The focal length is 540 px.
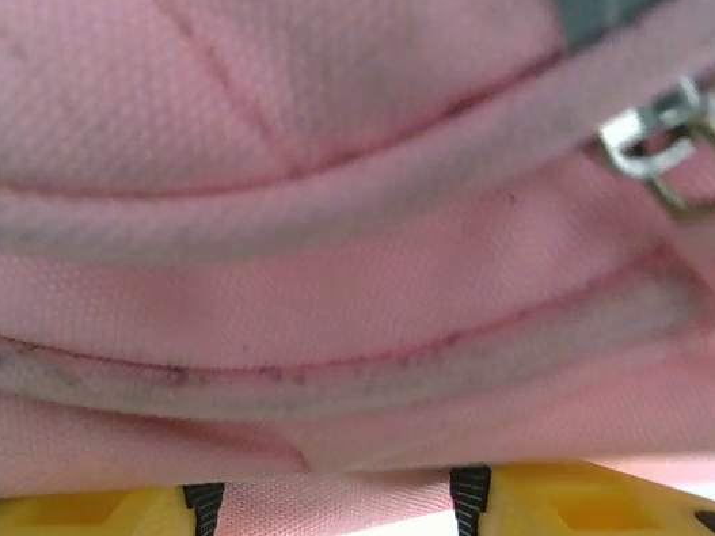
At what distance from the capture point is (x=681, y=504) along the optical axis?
0.068 m

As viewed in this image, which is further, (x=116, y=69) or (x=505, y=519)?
(x=505, y=519)

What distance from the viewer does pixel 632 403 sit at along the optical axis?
0.078 m

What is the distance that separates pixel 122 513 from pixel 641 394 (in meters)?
0.071

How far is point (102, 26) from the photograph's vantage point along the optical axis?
0.049 m

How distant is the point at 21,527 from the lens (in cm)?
5.9

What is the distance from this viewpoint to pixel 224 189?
5.3 cm

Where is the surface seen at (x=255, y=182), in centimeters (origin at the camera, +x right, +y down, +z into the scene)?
(-1.0, -0.9, 5.3)

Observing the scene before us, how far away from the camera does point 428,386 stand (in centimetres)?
6.9

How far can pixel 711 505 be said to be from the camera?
68 millimetres

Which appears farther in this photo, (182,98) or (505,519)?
(505,519)

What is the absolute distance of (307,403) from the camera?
0.217 feet

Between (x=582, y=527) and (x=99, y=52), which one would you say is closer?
(x=99, y=52)

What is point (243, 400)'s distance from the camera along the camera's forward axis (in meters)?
0.065

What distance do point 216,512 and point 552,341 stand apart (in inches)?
2.41

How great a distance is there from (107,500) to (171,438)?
10 mm

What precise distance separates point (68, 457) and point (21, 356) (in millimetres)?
15

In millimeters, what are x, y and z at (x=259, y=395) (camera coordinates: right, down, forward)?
(-12, 16, 65)

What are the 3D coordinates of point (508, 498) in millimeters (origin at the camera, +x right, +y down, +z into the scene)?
(20, 31, 72)

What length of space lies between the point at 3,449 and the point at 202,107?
5.2 centimetres
